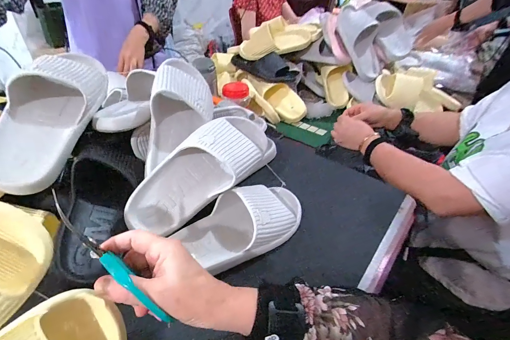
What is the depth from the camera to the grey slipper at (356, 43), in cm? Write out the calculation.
Edge pixels: (347, 6), (377, 75)
Real span parallel to the image plane ≈ 26.9 cm
Apparent span = √((377 - 347)² + (75 - 6)²) = 75 px
Focal length ≈ 260 px
Distance from the camera = focal length · real span / apparent span = 260 · 26.9 / 75 = 93.3 cm
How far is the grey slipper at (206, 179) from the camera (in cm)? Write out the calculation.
Edge pixels: (127, 227), (259, 127)
Real span parallel to the image plane ≈ 25.7 cm
Apparent span = √((259 - 127)² + (227 - 127)²) = 166 px
Distance from the camera = focal length · real span / apparent span = 260 · 25.7 / 166 = 40.3 cm
